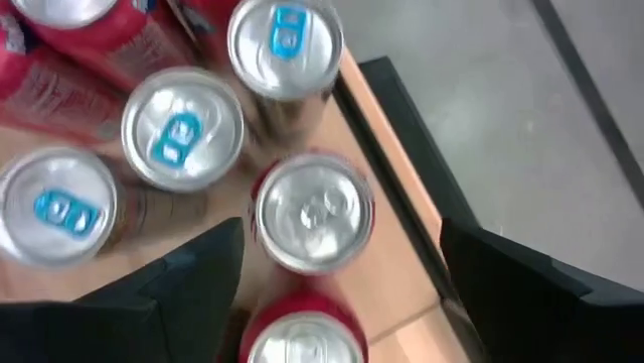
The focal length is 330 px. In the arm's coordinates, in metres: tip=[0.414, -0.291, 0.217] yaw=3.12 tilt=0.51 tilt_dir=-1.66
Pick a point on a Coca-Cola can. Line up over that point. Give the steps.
Coca-Cola can: at (312, 211)
Spot straight below the gripper: (339, 232)
Offset right in the image ≈ -0.012 m
Offset up in the image ≈ 0.010 m
Image right, in the arm's axes = (cos(yaw), sin(yaw)) = (cos(3.12), sin(3.12)) = (-1.000, 0.022)
Image up, in the arm's axes = (-sin(yaw), cos(yaw)) = (-0.022, -1.000)
Move = offset right × image right + offset up × image up = -0.012 × (-1.000, 0.022) + 0.010 × (-0.022, -1.000) = (0.012, -0.010) m
Target = tip + move = (0.414, -0.291) + (0.012, -0.010) = (0.426, -0.301) m
Length of the move = √(0.012² + (-0.010)²) = 0.016 m
Already lined up (within 0.02 m)? 0.016 < 0.02, so yes
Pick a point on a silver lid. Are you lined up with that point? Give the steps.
Silver lid: at (285, 33)
Spot straight below the gripper: (339, 232)
Offset right in the image ≈ -0.026 m
Offset up in the image ≈ 0.088 m
Image right, in the arm's axes = (cos(yaw), sin(yaw)) = (cos(3.12), sin(3.12)) = (-1.000, 0.022)
Image up, in the arm's axes = (-sin(yaw), cos(yaw)) = (-0.022, -1.000)
Move = offset right × image right + offset up × image up = -0.026 × (-1.000, 0.022) + 0.088 × (-0.022, -1.000) = (0.024, -0.089) m
Target = tip + move = (0.414, -0.291) + (0.024, -0.089) = (0.438, -0.380) m
Length of the move = √(0.024² + (-0.089)²) = 0.092 m
Lined up (within 0.02 m)? 0.092 ≥ 0.02, so no
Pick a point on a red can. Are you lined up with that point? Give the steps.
Red can: at (58, 102)
Spot straight below the gripper: (339, 232)
Offset right in the image ≈ -0.162 m
Offset up in the image ≈ 0.074 m
Image right, in the arm's axes = (cos(yaw), sin(yaw)) = (cos(3.12), sin(3.12)) = (-1.000, 0.022)
Image up, in the arm's axes = (-sin(yaw), cos(yaw)) = (-0.022, -1.000)
Move = offset right × image right + offset up × image up = -0.162 × (-1.000, 0.022) + 0.074 × (-0.022, -1.000) = (0.160, -0.078) m
Target = tip + move = (0.414, -0.291) + (0.160, -0.078) = (0.574, -0.369) m
Length of the move = √(0.160² + (-0.078)²) = 0.178 m
Lined up (within 0.02 m)? 0.178 ≥ 0.02, so no
